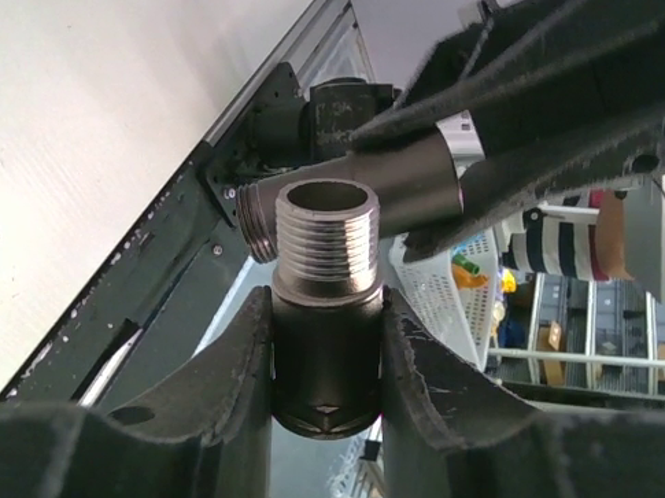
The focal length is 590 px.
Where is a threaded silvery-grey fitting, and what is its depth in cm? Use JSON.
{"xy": [328, 207], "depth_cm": 11.6}
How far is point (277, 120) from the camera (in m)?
0.556
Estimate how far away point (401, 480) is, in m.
0.088
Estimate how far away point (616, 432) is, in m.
0.033
